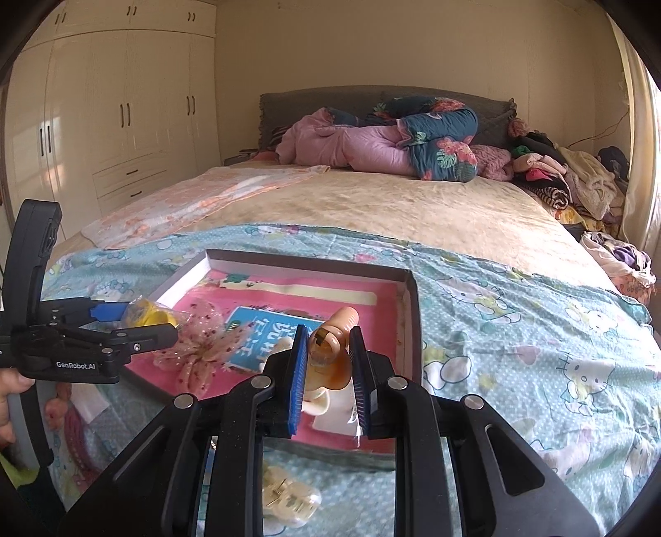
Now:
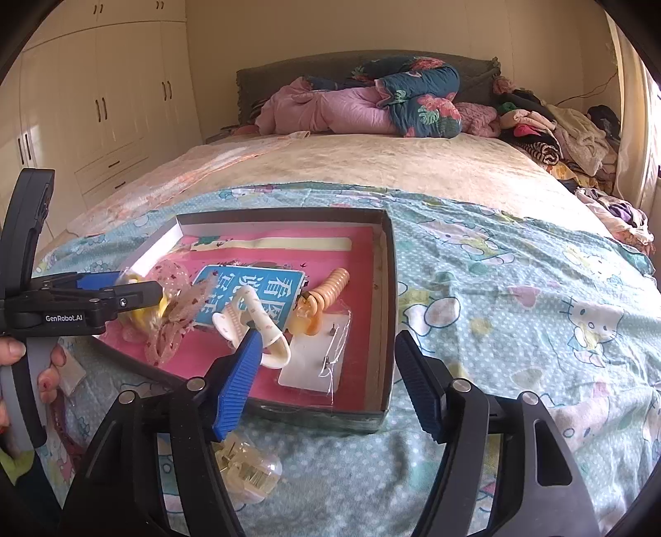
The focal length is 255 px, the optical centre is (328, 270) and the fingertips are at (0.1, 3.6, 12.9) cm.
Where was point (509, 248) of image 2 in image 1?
[516, 306]
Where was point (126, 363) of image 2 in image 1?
[159, 395]
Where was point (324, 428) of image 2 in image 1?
[355, 465]
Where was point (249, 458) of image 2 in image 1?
[296, 491]
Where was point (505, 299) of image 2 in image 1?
[509, 357]
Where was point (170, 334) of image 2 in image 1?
[203, 374]
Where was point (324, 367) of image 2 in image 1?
[352, 414]
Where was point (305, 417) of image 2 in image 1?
[338, 457]
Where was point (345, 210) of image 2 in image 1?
[372, 267]
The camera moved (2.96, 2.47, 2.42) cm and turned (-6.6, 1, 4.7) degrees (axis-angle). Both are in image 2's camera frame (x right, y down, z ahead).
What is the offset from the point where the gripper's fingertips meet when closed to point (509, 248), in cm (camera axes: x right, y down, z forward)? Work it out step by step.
Match in image 1: (516, 306)
Lens distortion: too large to triangulate
Depth by eye ≈ 25.8 cm
Right of the camera ≈ 22.6 cm
Down from the camera ≈ -2.9 cm
From the fingertips = (right, down, depth) − fingertips = (22.6, -2.9, 25.8) − (0.1, 3.6, 12.9) = (22.5, -6.5, 12.9) cm
Between the fingers? no
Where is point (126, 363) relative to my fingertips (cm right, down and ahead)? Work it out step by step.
Match in image 1: (159, 395)
Lens distortion: too large to triangulate
Depth by eye ≈ 14.2 cm
Right of the camera ≈ -15.9 cm
Down from the camera ≈ 7.3 cm
From the fingertips = (right, down, depth) − fingertips = (-15.9, 7.3, 14.2) − (0.1, 3.6, 12.9) = (-16.0, 3.7, 1.3) cm
Between the fingers? no
